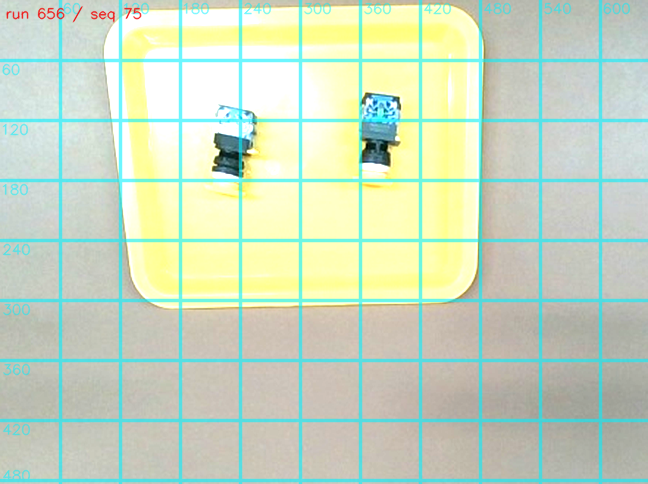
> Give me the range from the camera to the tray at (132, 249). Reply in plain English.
54.2 cm.
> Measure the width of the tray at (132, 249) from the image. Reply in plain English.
roughly 33.6 cm
